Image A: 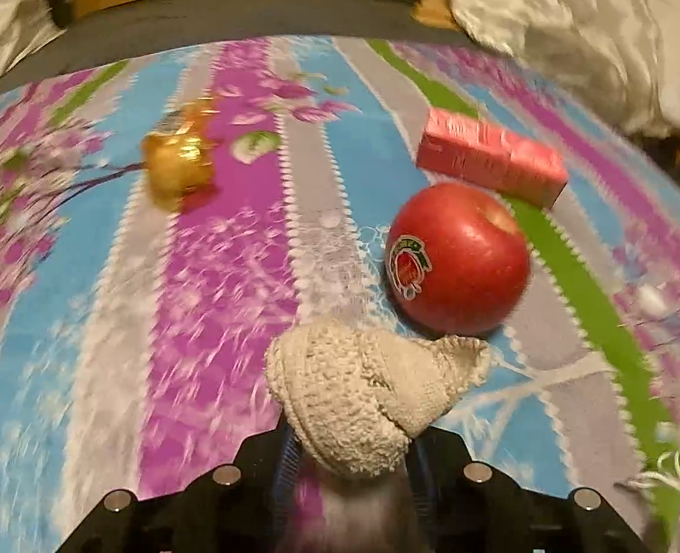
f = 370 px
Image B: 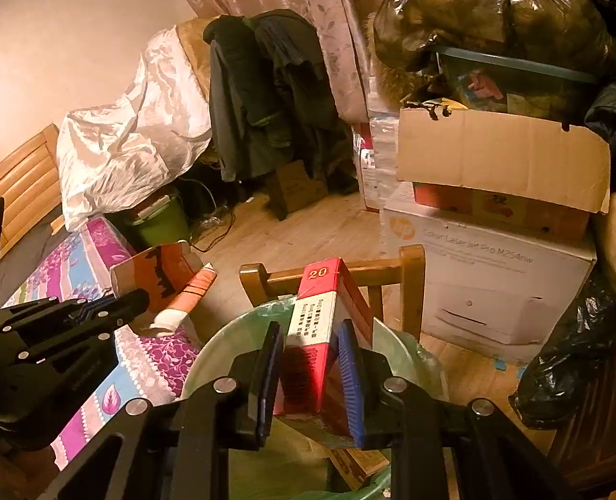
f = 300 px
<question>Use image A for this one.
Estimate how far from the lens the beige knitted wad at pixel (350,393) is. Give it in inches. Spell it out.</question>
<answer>three inches</answer>
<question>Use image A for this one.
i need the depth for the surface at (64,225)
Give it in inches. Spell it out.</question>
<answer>eight inches</answer>
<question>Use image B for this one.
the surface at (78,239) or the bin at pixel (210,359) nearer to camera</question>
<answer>the bin at pixel (210,359)</answer>
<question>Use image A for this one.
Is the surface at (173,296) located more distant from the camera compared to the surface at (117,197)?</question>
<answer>nope</answer>
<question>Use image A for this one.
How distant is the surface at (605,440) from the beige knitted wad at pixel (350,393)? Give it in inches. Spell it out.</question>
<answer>six inches</answer>
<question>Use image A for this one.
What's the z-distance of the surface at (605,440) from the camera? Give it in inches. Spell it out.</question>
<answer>six inches</answer>
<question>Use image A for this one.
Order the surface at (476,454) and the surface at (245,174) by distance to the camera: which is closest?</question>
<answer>the surface at (476,454)</answer>
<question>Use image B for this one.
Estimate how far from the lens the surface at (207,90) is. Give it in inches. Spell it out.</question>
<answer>forty-nine inches</answer>
